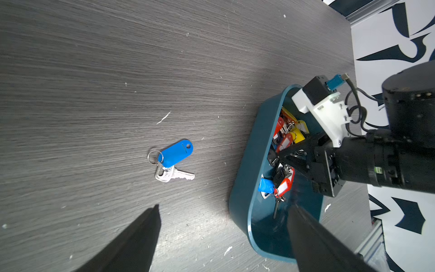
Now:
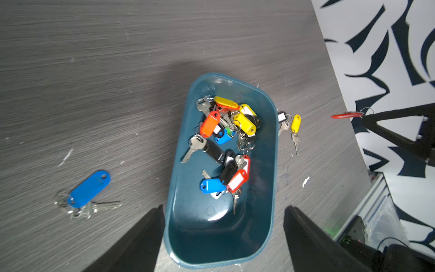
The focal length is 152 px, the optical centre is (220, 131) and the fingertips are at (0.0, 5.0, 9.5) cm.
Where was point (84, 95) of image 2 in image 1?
[189, 67]
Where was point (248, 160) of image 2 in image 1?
[293, 172]
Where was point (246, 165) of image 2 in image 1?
[290, 176]
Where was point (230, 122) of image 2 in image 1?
[286, 132]
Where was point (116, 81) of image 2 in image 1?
[213, 65]
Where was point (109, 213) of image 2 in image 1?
[184, 182]
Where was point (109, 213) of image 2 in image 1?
[183, 182]
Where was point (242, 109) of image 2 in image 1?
[298, 124]
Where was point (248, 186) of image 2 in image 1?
[289, 196]
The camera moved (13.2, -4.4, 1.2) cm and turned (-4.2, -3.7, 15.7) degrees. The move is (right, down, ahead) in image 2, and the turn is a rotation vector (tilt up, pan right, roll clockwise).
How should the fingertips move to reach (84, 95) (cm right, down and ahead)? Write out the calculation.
Match in image 1: (189, 67)
Lens distortion: small
Corrected for the turn = (189, 67) rotated by (4.2, 3.7, -15.7) degrees = (180, 64)
Disparity in x = 180 - 84 = 96 px
Pixels from centre = 180 - 220 = -40 px
Depth = (focal length * move right - pixels from centre * move ahead) / disparity = (152 * 13.2 - (-40) * 1.2) / 96 = (2006.4 - (-48)) / 96 = 2054.4 / 96 = 21.4 cm
Right of the camera ≈ -19.2 cm
Down from the camera ≈ -4.8 cm
Offset = (right, down, depth) - fingertips = (-19.2, -4.8, 21.4) - (0.0, 5.0, 9.5) = (-19.2, -9.8, 11.9) cm
Between the fingers? no
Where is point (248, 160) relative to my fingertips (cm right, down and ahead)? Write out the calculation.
Match in image 1: (293, 172)
Lens distortion: small
Corrected for the turn = (293, 172) rotated by (4.2, 3.7, -15.7) degrees = (312, 139)
Disparity in x = 312 - 248 = 64 px
Pixels from centre = 312 - 220 = 92 px
Depth = (focal length * move right - pixels from centre * move ahead) / disparity = (152 * 13.2 - 92 * 1.2) / 64 = (2006.4 - 110.4) / 64 = 1896 / 64 = 29.6 cm
Right of the camera ≈ 5.4 cm
Down from the camera ≈ 5.3 cm
Offset = (right, down, depth) - fingertips = (5.4, 5.3, 29.6) - (0.0, 5.0, 9.5) = (5.4, 0.3, 20.1) cm
Between the fingers? no
